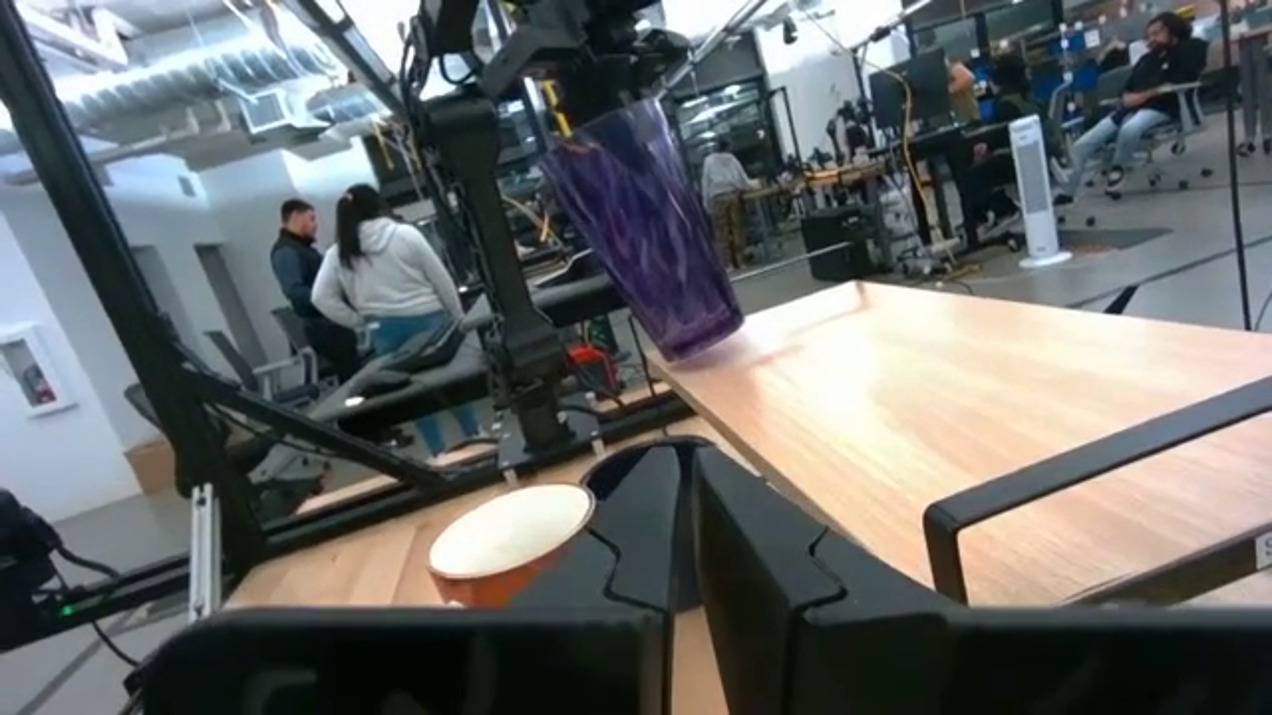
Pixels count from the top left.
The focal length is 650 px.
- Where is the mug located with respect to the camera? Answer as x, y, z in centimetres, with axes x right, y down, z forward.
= (-6.7, 9.7, 33.9)
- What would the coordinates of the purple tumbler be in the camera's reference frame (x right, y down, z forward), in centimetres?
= (-0.1, -10.8, 43.2)
